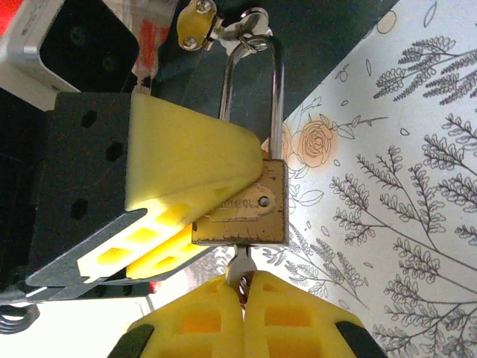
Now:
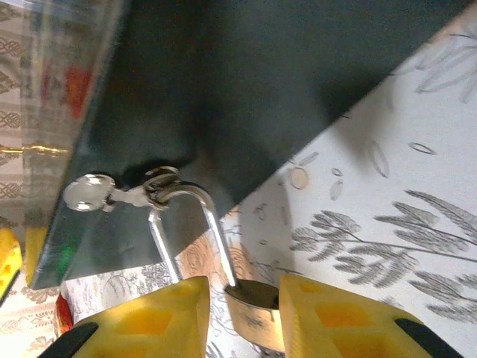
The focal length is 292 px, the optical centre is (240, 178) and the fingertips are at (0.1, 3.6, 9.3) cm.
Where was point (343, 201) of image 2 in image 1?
[436, 22]
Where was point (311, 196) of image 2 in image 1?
[398, 34]
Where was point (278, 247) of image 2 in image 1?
[360, 102]
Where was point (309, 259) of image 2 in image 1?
[395, 99]
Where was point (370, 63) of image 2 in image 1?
out of view
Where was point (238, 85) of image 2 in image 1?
out of view
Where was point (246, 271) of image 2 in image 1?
[325, 139]
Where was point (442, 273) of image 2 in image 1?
out of view
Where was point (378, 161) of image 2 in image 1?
out of view
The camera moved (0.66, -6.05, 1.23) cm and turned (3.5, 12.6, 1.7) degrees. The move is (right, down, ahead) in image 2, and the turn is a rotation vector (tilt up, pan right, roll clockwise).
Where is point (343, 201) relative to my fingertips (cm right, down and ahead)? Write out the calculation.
In image 1: (436, 22)
Lens distortion: small
Without the rotation = (436, 22) rotated by (-3.5, -12.6, -1.7) degrees = (346, 55)
Disparity in y = 55 − 201 = -146 px
Pixels from centre = 55 − 178 = -123 px
Depth = (focal length × move down − pixels from centre × move ahead) / disparity = (292 × (-6.05) − (-123) × 1.23) / (-146) = (-1766.6 − (-151.29)) / (-146) = -1615.31 / (-146) = 11.1 cm
Right of the camera = (x − centre x) × depth / focal length = (343 − 240) × 11.1 / 292 = 3.9 cm
Down from the camera = (y − centre y) × depth / focal length = (201 − 178) × 11.1 / 292 = 0.9 cm
Offset = (right, down, depth) − fingertips = (3.9, 0.9, 11.1) − (0.1, 3.6, 9.3) = (3.8, -2.7, 1.8) cm
Between the fingers? no
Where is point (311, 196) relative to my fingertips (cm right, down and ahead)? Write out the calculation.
In image 1: (398, 34)
Lens distortion: small
Without the rotation = (398, 34) rotated by (-3.5, -12.6, -1.7) degrees = (316, 63)
Disparity in y = 63 − 196 = -133 px
Pixels from centre = 63 − 178 = -115 px
Depth = (focal length × move down − pixels from centre × move ahead) / disparity = (292 × (-6.05) − (-115) × 1.23) / (-133) = (-1766.6 − (-141.45)) / (-133) = -1625.15 / (-133) = 12.2 cm
Right of the camera = (x − centre x) × depth / focal length = (311 − 240) × 12.2 / 292 = 3.0 cm
Down from the camera = (y − centre y) × depth / focal length = (196 − 178) × 12.2 / 292 = 0.8 cm
Offset = (right, down, depth) − fingertips = (3.0, 0.8, 12.2) − (0.1, 3.6, 9.3) = (2.9, -2.8, 2.9) cm
Between the fingers? no
